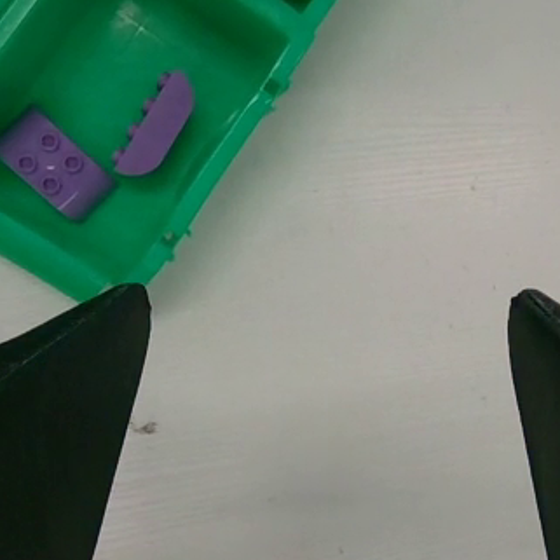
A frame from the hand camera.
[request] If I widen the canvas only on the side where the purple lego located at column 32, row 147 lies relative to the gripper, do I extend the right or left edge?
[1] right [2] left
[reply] 2
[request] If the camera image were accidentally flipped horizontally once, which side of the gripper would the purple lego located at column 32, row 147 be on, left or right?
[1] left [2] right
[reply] 2
